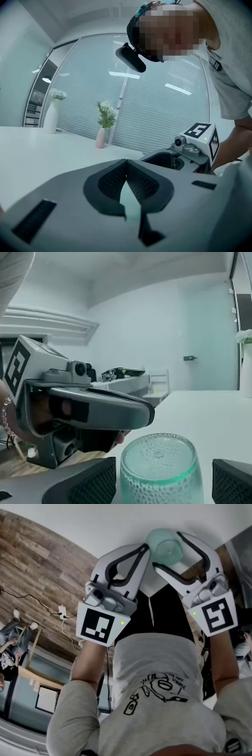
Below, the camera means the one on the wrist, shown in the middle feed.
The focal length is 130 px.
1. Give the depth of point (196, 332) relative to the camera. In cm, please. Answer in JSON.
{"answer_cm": 196.1}
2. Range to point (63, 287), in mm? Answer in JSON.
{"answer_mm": 2723}
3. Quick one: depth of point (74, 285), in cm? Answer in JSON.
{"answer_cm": 292.5}
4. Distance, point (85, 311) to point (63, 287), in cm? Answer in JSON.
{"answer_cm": 77.8}
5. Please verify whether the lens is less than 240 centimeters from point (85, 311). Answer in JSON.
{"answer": false}
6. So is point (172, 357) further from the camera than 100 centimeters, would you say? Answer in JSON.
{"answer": true}
